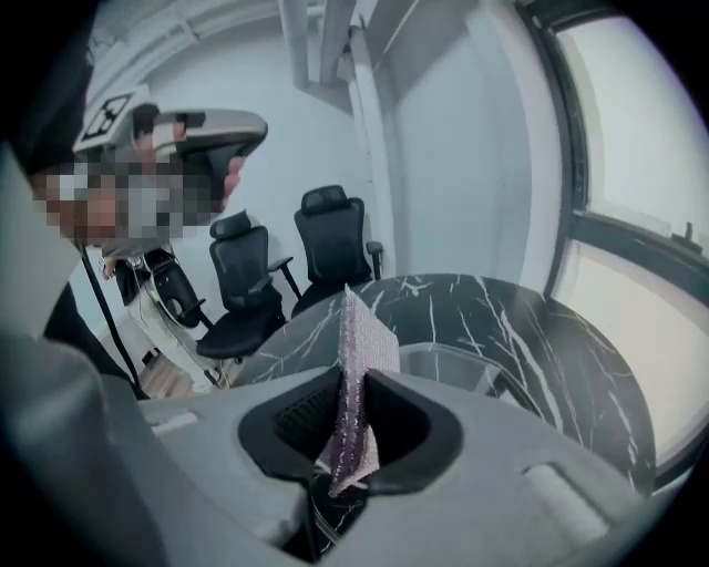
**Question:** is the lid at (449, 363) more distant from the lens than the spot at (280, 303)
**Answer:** no

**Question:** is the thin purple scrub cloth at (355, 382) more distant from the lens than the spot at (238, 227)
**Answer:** no

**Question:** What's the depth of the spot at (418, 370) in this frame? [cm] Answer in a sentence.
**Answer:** The camera sees the spot at (418, 370) at a depth of 24.6 centimetres.

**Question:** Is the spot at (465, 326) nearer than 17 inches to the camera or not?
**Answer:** yes

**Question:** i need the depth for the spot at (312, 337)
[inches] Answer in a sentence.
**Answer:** The spot at (312, 337) has a depth from the camera of 14.4 inches.

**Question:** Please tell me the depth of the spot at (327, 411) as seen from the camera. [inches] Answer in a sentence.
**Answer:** Seen from the camera, the spot at (327, 411) lies at a depth of 3.2 inches.

